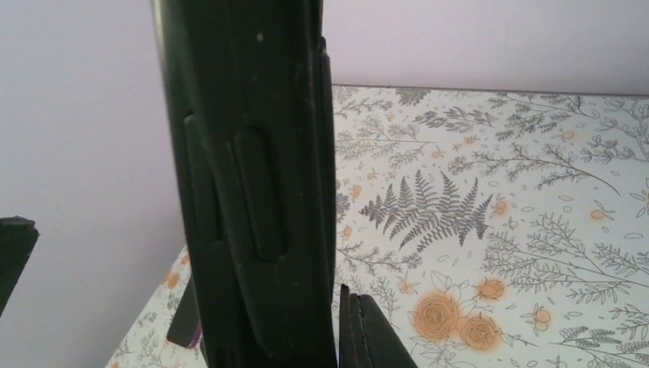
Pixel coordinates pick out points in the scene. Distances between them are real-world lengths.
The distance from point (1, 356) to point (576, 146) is 84.0cm.
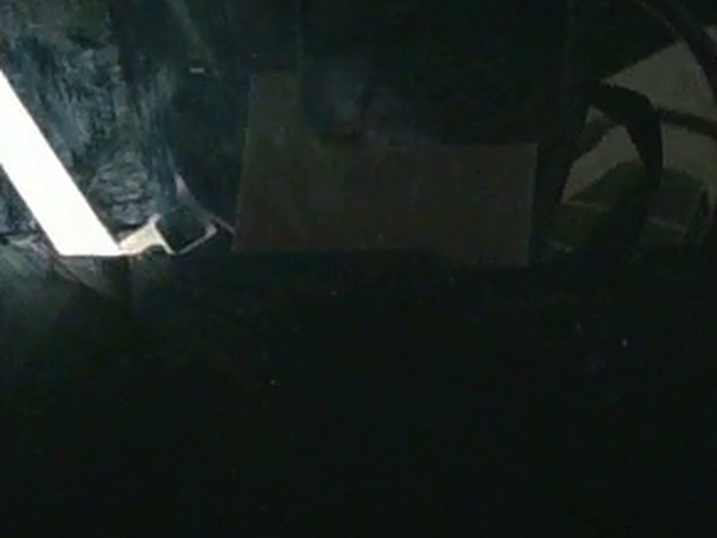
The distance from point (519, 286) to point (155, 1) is 3.7cm.
